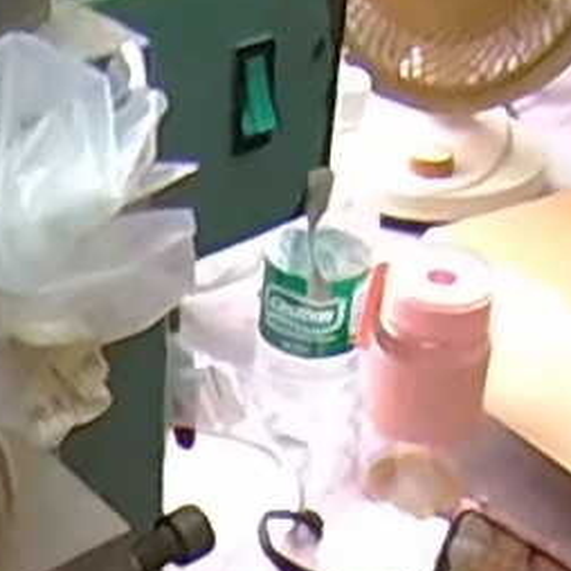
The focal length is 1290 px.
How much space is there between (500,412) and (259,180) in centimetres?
39.4

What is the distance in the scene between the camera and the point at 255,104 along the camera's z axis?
338mm

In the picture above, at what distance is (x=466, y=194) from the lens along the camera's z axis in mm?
1023

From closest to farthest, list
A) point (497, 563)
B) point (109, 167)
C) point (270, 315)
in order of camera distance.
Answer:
point (109, 167)
point (497, 563)
point (270, 315)

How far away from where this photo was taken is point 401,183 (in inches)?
40.66

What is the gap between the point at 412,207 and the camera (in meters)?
1.029

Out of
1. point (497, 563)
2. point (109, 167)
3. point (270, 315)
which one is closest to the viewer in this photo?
point (109, 167)

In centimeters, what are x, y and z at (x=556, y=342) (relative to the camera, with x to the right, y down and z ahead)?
(14.5, 3.1, 69.1)

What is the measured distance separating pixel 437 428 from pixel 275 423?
0.124 meters

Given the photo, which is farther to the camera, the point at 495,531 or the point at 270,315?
the point at 270,315

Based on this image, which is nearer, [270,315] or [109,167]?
[109,167]

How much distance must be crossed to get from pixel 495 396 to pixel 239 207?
1.270 feet

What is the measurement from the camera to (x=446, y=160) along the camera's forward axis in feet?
3.416

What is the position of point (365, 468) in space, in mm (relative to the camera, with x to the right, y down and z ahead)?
(48, 110, 766)

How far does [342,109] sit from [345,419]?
0.678ft

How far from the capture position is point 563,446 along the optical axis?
2.301 ft

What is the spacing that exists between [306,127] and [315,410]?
1.618 ft

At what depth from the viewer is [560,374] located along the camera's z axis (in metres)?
0.694

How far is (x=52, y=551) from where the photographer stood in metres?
0.233

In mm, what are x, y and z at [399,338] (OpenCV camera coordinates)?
(61, 28, 688)

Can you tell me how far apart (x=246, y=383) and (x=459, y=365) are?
0.164 metres

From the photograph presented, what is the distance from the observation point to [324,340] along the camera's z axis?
76.2 centimetres

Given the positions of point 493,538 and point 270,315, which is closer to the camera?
point 493,538
